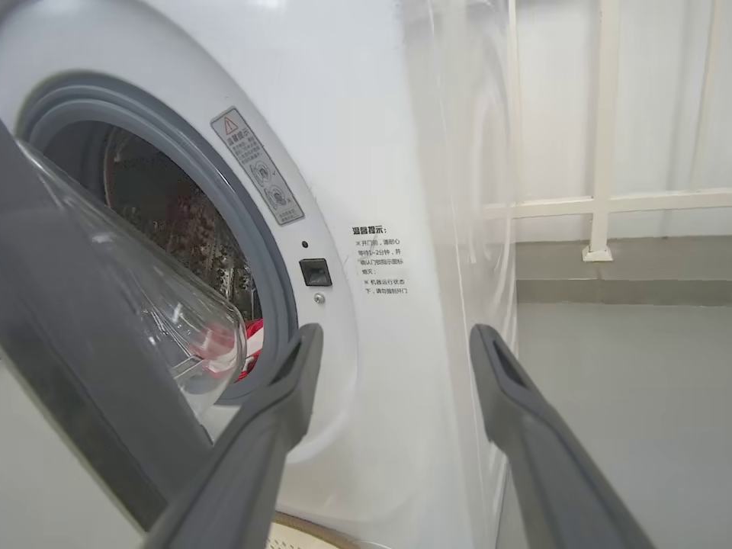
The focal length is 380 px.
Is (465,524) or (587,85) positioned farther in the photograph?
(587,85)

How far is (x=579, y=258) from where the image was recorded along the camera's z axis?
111.2cm

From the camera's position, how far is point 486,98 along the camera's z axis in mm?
387

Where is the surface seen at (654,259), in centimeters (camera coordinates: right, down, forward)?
(81.2, -4.4, 101.0)

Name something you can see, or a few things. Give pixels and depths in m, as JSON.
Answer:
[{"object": "washing machine", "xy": [370, 115], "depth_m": 0.205}]

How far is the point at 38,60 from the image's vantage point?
0.312m

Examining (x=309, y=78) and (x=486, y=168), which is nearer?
(x=309, y=78)

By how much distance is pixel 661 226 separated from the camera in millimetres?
1109

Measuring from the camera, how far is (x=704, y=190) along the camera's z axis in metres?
0.943

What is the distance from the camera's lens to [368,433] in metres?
0.323

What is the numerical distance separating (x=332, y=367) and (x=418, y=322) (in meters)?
0.115

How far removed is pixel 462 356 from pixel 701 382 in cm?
73.1

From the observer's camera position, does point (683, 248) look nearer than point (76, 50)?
No

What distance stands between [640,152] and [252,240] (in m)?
1.179

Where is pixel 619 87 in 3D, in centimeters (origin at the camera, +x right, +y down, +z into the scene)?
(68.7, -50.9, 100.6)

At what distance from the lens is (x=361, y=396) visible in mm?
306

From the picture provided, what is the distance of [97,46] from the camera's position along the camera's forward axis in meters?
0.281

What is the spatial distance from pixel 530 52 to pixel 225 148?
110.1cm
